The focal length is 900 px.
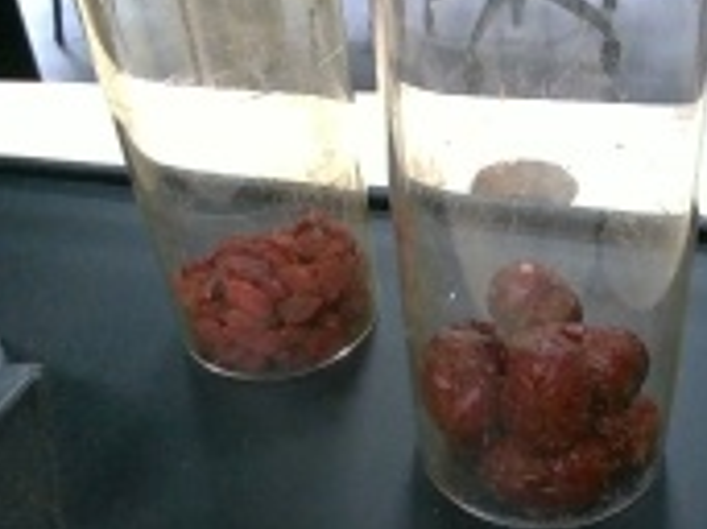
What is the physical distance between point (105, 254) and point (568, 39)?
0.753ft

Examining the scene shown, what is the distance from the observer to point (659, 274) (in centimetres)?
18.3

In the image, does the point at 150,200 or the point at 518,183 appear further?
the point at 150,200

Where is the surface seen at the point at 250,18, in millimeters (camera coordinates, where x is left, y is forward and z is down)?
(24, 213, -56)

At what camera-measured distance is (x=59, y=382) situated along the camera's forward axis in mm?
282

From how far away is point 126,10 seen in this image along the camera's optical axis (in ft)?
0.69

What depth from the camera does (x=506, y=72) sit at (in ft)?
0.51

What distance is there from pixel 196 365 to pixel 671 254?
154 millimetres

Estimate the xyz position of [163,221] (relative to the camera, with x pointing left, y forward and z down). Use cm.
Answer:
(5.2, 25.1, -1.1)

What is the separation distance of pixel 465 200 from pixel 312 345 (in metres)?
0.11

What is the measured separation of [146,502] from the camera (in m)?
0.24

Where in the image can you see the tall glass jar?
[547, 192]

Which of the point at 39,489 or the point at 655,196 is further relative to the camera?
the point at 655,196

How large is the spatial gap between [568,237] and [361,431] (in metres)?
0.10

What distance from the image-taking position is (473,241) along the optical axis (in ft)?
0.58

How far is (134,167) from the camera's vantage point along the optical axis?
247 millimetres

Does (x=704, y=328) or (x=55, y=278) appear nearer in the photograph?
(x=704, y=328)

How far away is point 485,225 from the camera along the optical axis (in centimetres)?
17.2
